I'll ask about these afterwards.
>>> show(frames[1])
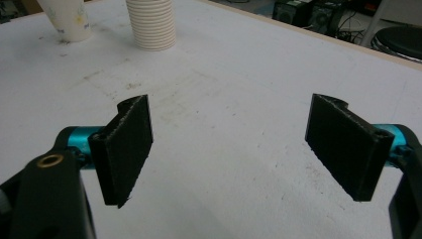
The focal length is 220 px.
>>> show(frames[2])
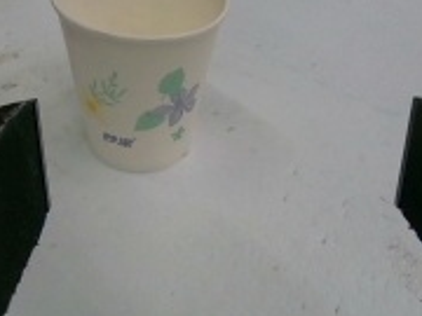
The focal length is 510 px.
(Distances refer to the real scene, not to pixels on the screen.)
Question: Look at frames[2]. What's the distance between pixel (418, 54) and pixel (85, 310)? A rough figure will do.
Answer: Around 277 mm

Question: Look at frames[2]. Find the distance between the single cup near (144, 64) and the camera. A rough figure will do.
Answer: Around 198 mm

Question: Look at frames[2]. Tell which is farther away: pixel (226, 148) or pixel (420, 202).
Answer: Pixel (226, 148)

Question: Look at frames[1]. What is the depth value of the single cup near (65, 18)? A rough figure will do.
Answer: Around 371 mm

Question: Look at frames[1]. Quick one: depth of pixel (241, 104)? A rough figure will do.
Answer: Around 278 mm

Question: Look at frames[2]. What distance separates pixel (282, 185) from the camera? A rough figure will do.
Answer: Around 250 mm

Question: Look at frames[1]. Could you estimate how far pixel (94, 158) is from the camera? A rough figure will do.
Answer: Around 74 mm

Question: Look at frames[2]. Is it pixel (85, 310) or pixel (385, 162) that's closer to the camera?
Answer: Pixel (85, 310)

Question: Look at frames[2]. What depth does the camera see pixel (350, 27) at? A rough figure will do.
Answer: Around 368 mm

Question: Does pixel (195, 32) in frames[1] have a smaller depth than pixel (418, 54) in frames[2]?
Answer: No

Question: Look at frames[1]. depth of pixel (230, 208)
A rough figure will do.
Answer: Around 184 mm

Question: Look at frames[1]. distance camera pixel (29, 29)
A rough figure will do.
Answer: Around 439 mm

